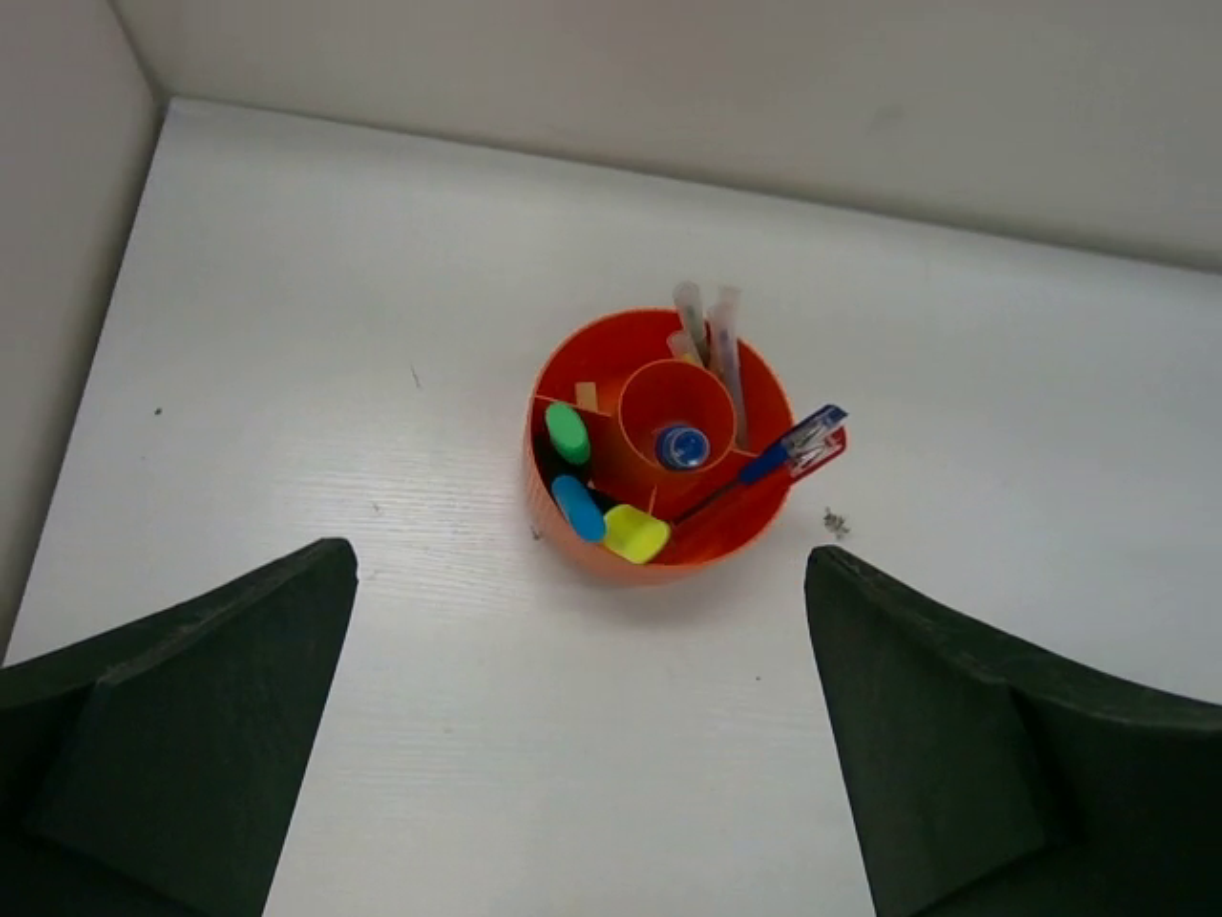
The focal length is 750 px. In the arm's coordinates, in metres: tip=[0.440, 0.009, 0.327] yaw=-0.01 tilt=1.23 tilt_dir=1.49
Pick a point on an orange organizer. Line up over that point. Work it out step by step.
Orange organizer: pixel (625, 411)
Spot straight below the gripper: (495, 672)
Offset right in the picture ≈ 0.053 m
Offset up in the picture ≈ 0.121 m
Picture right, in the arm's axes = (cos(yaw), sin(yaw)) = (cos(-0.01), sin(-0.01)) = (1.000, -0.010)
Picture up, in the arm's axes = (-sin(yaw), cos(yaw)) = (0.010, 1.000)
Move = offset right × picture right + offset up × picture up = 0.053 × (1.000, -0.010) + 0.121 × (0.010, 1.000) = (0.054, 0.120) m
New position = tip + move = (0.440, 0.009) + (0.054, 0.120) = (0.494, 0.129) m
Distance to move = √(0.054² + 0.120²) = 0.132 m
Already lined up (within 0.02 m)? 0.132 ≥ 0.02, so no
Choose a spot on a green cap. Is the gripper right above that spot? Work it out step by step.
Green cap: pixel (566, 428)
Spot straight below the gripper: (495, 672)
Offset right in the picture ≈ 0.023 m
Offset up in the picture ≈ 0.107 m
Picture right, in the arm's axes = (cos(yaw), sin(yaw)) = (cos(-0.01), sin(-0.01)) = (1.000, -0.010)
Picture up, in the arm's axes = (-sin(yaw), cos(yaw)) = (0.010, 1.000)
Move = offset right × picture right + offset up × picture up = 0.023 × (1.000, -0.010) + 0.107 × (0.010, 1.000) = (0.024, 0.107) m
New position = tip + move = (0.440, 0.009) + (0.024, 0.107) = (0.464, 0.116) m
Distance to move = √(0.024² + 0.107²) = 0.110 m
Lined up (within 0.02 m)? 0.110 ≥ 0.02, so no
